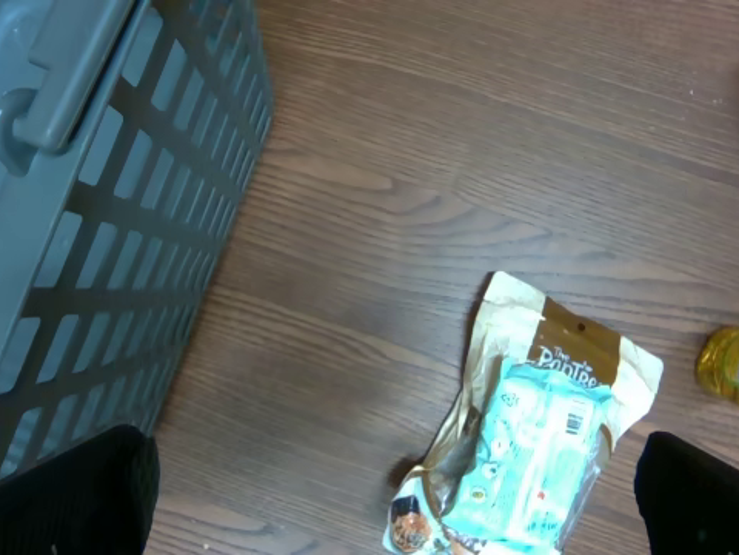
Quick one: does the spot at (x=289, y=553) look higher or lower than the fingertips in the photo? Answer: lower
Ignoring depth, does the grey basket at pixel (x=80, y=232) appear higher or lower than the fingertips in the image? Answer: higher
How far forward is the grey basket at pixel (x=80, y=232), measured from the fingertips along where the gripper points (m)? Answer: approximately 0.089 m
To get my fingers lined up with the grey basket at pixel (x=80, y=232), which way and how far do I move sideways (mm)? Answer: left: 105 mm
